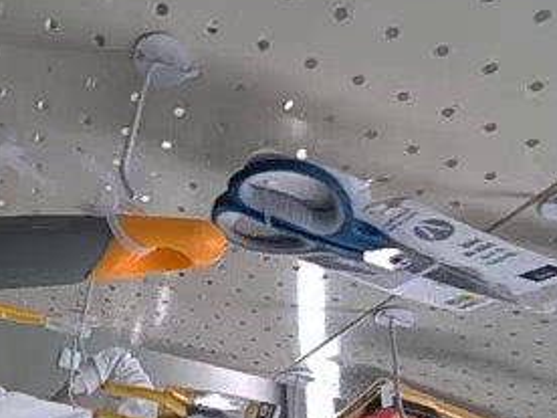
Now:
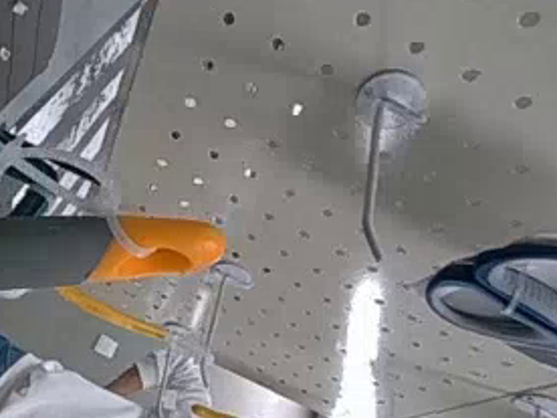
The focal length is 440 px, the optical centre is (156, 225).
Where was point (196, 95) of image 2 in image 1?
[6, 85]
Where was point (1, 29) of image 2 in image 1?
out of view
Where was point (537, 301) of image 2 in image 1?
[284, 212]
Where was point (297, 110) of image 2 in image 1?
[91, 83]
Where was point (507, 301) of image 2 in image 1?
[263, 217]
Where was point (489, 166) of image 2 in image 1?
[263, 106]
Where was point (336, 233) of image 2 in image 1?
[172, 192]
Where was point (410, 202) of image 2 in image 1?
[218, 151]
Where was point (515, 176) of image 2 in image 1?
[286, 112]
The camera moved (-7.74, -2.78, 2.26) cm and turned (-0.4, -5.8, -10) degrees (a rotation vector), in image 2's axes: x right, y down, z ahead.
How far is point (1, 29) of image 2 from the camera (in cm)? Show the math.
Match in image 1: out of view, so can't triangulate
Estimated depth ≈ 63.0 cm
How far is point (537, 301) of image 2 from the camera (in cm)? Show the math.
Match in image 1: (284, 212)
Lens distortion: small
Corrected for the turn = (284, 212) rotated by (0.4, 5.8, 10) degrees = (334, 236)
Parallax in x = 334 - 537 = -203 px
Pixels from centre = 334 - 156 = 178 px
Depth = (focal length · move right - pixels from centre · move ahead) / parallax = (440 · (-7.74) - 178 · 2.26) / (-203) = (-3405.6 - 402.28) / (-203) = -3807.88 / (-203) = 18.8 cm
